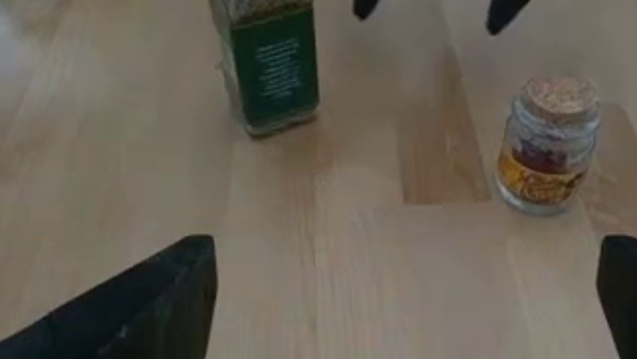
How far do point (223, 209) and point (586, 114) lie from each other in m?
0.169

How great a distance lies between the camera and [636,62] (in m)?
0.367

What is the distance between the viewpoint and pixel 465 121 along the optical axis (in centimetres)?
34.0

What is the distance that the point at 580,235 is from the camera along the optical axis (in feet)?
0.932

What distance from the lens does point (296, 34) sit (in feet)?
0.985

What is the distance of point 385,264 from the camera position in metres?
0.281

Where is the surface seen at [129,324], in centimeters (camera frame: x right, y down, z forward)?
(-2.2, 1.7, 7.8)

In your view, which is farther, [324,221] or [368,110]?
[368,110]

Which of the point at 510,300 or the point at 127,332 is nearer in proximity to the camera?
the point at 127,332

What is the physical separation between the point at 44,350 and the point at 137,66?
34.5 cm

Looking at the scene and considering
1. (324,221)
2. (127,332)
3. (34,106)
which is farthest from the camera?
(34,106)

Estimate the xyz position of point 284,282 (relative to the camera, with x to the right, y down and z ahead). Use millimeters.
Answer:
(-14, 44, 278)

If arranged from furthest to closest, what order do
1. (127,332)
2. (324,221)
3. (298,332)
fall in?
(324,221) > (298,332) > (127,332)

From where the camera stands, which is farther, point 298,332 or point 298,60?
point 298,60

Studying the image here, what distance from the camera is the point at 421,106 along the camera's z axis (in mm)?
351

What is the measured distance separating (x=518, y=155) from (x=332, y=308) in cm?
10.6

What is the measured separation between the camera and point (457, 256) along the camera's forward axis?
281 mm

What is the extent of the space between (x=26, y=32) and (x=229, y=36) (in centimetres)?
20.3

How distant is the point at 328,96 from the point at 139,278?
0.280m

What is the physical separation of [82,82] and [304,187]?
16.3 centimetres

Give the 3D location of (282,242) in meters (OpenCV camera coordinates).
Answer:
(-0.016, 0.028, 0.293)

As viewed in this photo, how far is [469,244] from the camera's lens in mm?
285

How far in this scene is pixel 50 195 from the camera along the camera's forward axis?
1.058 feet
